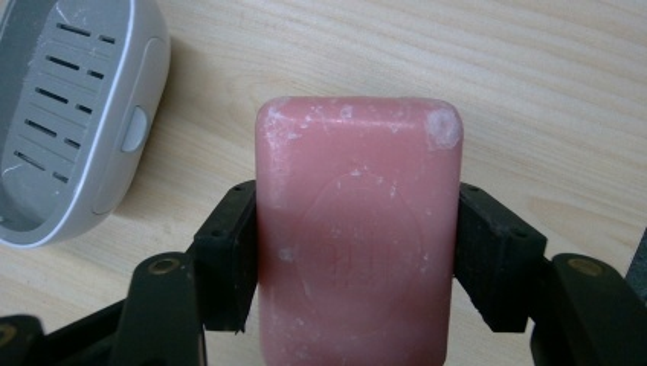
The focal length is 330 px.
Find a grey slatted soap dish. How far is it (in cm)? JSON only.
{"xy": [86, 48], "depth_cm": 15.4}
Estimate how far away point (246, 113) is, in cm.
17.9
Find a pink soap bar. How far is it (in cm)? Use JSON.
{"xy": [357, 156], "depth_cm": 7.7}
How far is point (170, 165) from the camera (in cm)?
18.3
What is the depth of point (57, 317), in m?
0.191
